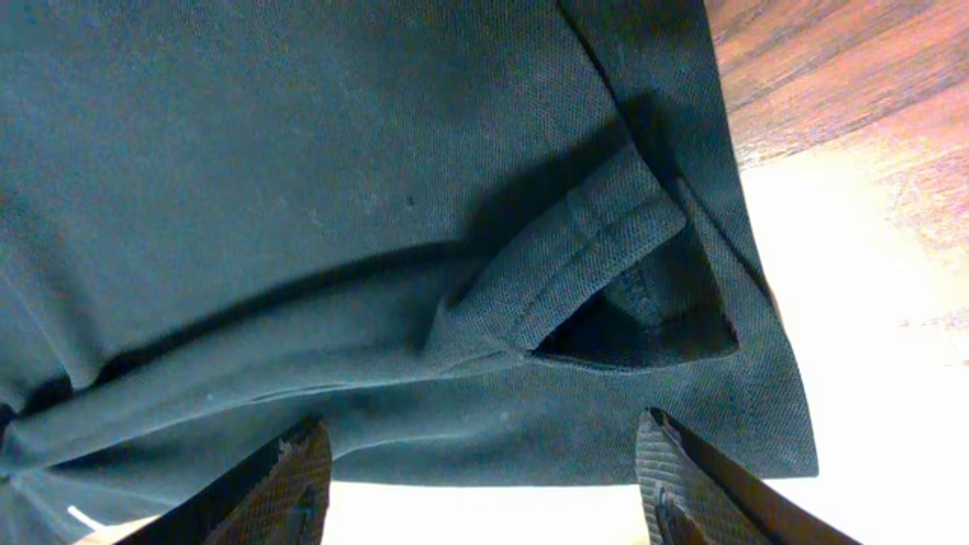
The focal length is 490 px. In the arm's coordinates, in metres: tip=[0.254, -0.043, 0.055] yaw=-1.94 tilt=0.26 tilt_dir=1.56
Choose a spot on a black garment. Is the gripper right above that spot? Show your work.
Black garment: pixel (374, 218)
Going straight down, the gripper lands at: (513, 344)
Error right in the image ≈ -0.053 m
Error up in the image ≈ 0.014 m
Image right, in the arm's axes = (cos(yaw), sin(yaw)) = (cos(-1.94), sin(-1.94)) = (-0.361, -0.933)
Image up, in the arm's axes = (-sin(yaw), cos(yaw)) = (0.933, -0.361)
Move = error right * image right + error up * image up = -0.053 * (-0.361, -0.933) + 0.014 * (0.933, -0.361) = (0.032, 0.044) m
New position = tip + move = (0.254, -0.043) + (0.032, 0.044) = (0.286, 0.001) m
Distance to move = sqrt(0.032^2 + 0.044^2) = 0.054 m
Lined up (within 0.02 m)? 0.054 >= 0.02, so no
